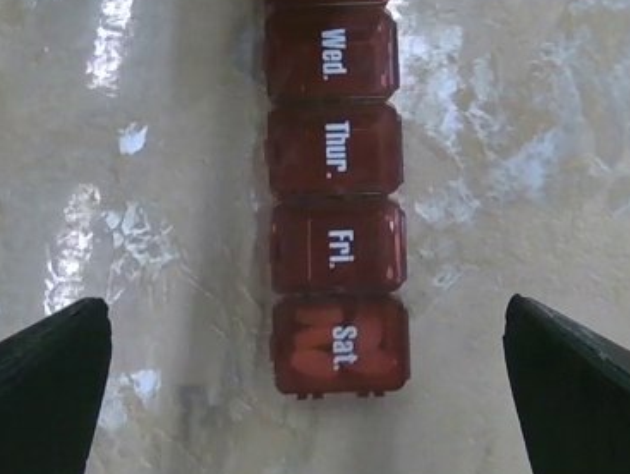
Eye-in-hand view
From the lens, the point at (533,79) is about 23 cm away.
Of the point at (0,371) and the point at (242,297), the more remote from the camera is the point at (242,297).
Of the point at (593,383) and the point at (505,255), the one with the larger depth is the point at (505,255).
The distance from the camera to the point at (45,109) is 21 cm.
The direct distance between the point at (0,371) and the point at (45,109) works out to 14 cm.
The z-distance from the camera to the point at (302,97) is 20 cm.
